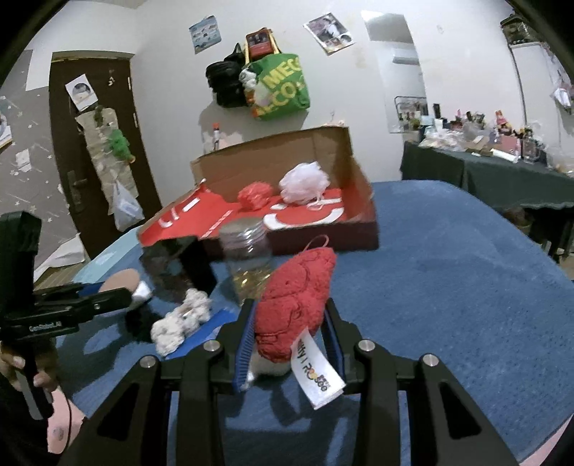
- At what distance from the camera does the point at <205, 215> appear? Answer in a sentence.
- From the viewpoint of this photo, the point at <205, 215> is 44.3 centimeters away.
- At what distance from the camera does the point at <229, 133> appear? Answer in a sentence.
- From the viewpoint of this photo, the point at <229, 133> is 123.7 centimeters away.
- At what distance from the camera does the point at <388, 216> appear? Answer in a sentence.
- From the viewpoint of this photo, the point at <388, 216> is 31.0 centimeters away.
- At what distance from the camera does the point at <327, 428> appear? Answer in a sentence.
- From the viewpoint of this photo, the point at <327, 428> is 9.4 centimeters away.
